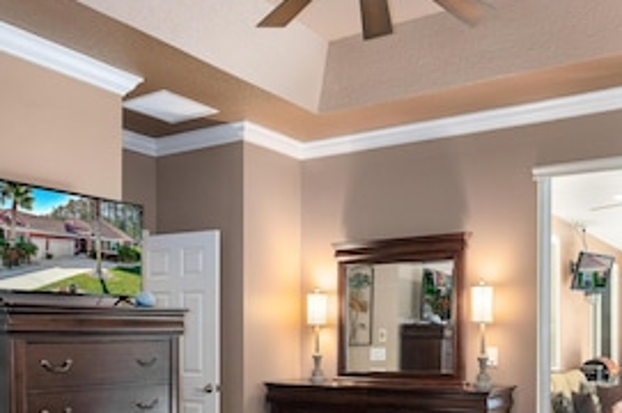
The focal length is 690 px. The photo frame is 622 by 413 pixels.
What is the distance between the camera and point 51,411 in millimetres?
3135

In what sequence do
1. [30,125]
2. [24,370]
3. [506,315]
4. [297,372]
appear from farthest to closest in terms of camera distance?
[297,372], [506,315], [30,125], [24,370]

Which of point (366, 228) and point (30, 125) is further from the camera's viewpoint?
point (366, 228)

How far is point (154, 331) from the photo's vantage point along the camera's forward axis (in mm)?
3628

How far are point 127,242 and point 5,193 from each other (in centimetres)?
69

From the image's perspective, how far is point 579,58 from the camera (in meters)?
3.88

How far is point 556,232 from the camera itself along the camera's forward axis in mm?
4498

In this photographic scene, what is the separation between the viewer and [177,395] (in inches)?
147

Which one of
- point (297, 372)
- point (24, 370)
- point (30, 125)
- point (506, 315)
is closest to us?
point (24, 370)

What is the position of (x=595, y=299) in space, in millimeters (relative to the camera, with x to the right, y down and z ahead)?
(1859, 604, 4277)

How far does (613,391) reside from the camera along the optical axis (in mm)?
4082

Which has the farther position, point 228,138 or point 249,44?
point 228,138

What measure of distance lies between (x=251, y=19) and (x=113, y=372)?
2.13 m

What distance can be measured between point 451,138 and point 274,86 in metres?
1.33

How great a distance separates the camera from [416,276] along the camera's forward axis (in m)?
4.96

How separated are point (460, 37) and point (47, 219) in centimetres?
254

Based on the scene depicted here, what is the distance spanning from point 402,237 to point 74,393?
8.63 ft

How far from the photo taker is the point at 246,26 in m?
4.21

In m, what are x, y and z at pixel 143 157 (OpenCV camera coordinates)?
(-1.29, -0.35, 5.75)

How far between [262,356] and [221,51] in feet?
7.21

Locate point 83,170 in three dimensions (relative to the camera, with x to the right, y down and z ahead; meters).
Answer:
(-1.24, -0.17, 4.08)

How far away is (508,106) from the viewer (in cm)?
468
